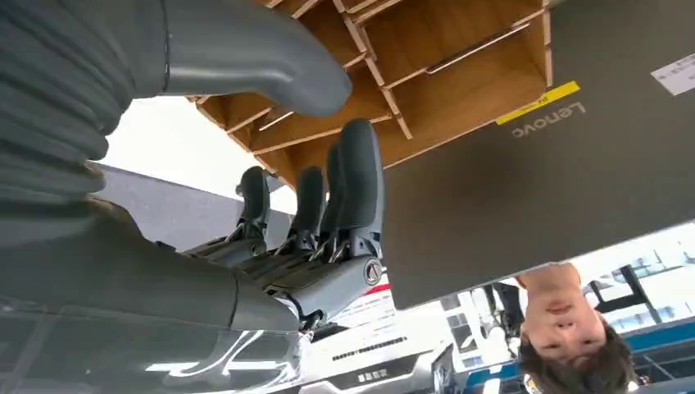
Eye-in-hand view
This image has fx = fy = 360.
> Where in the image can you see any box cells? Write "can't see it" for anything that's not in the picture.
(426, 90)
